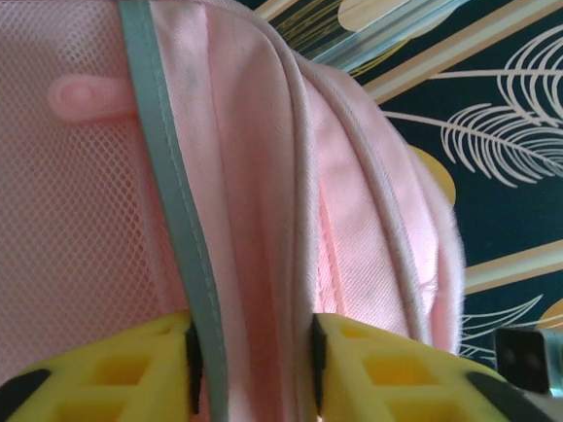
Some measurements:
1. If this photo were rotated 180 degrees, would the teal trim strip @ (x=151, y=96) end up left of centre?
No.
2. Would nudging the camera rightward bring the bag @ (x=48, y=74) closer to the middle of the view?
No.
